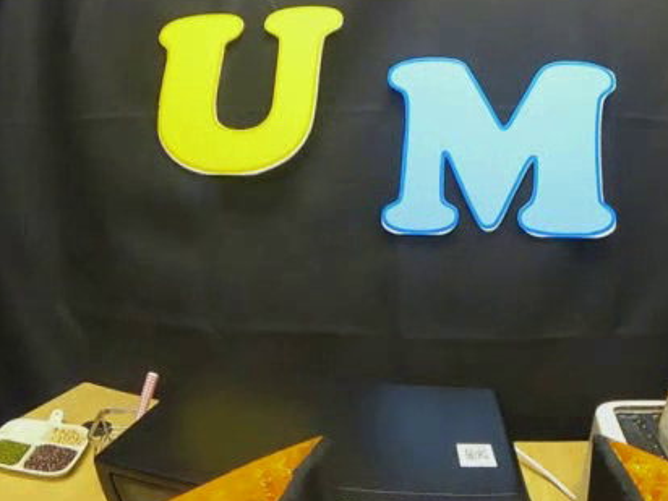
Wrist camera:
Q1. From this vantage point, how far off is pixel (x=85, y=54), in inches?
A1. 30 in

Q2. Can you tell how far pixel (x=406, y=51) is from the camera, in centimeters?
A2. 71 cm

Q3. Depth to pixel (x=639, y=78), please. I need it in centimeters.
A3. 66 cm

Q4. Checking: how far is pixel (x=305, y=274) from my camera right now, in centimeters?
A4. 76 cm

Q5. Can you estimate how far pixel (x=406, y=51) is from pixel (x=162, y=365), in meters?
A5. 0.67 m

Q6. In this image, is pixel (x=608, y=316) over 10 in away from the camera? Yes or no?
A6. yes

